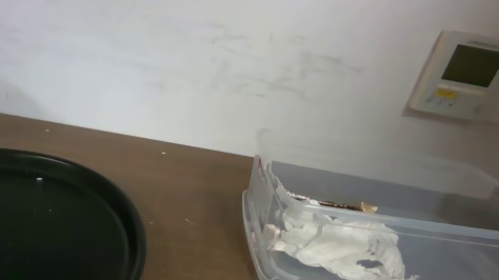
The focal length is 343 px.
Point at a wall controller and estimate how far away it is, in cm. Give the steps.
Position in the image: (467, 74)
Edge pixels: (474, 120), (490, 38)
Apparent span = sqrt((490 - 474)^2 + (120 - 38)^2) = 84 px
Real span: about 12.6 cm
Depth = focal length * real span / apparent span = 343 * 12.6 / 84 = 51.5 cm
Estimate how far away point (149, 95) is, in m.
0.58
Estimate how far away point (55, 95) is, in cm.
59.3
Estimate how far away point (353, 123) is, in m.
0.59
